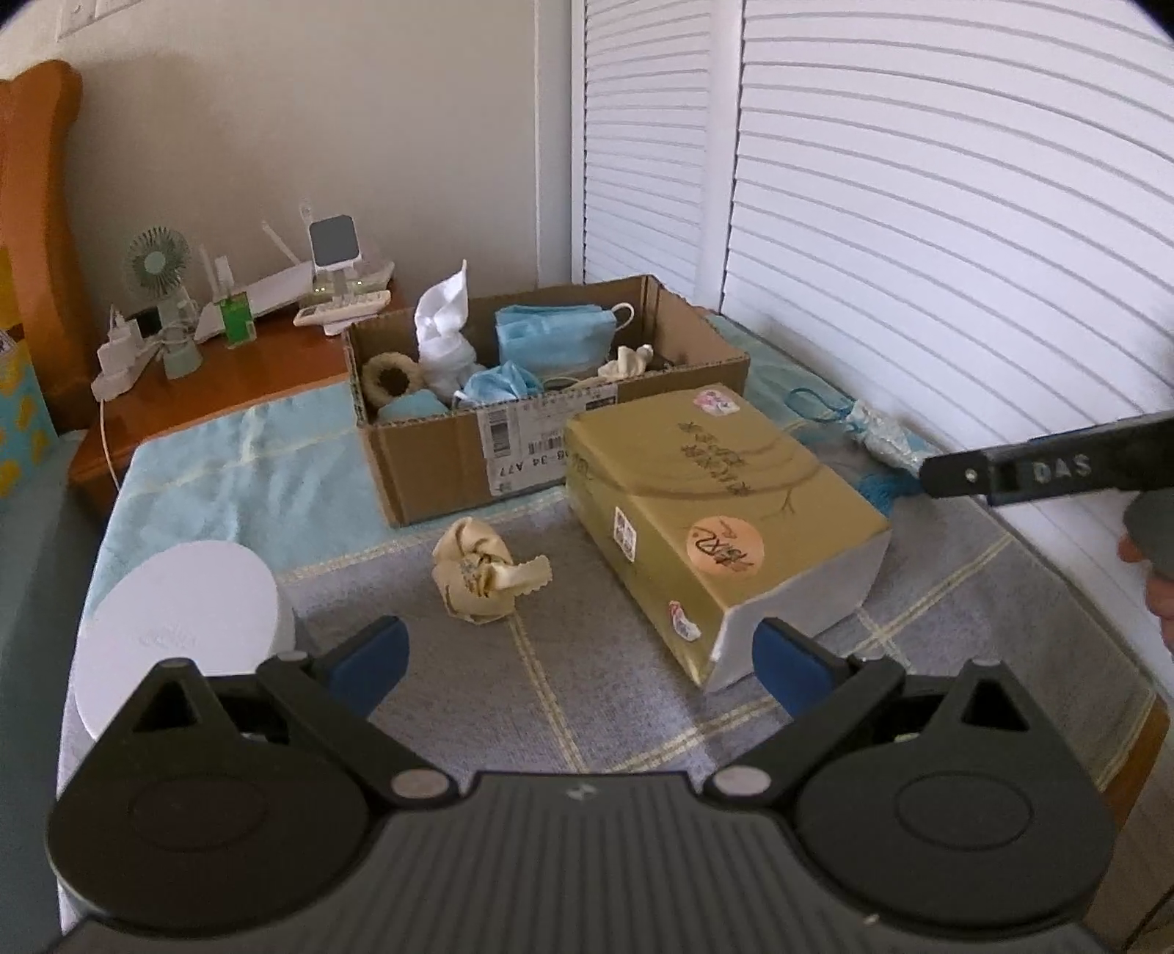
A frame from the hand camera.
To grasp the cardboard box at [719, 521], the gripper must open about 11 cm.
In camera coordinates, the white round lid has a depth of 16 cm.
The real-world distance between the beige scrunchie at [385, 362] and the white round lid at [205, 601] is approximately 22 cm.
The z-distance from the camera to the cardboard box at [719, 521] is 20 cm.
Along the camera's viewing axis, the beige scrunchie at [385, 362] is 34 cm out.
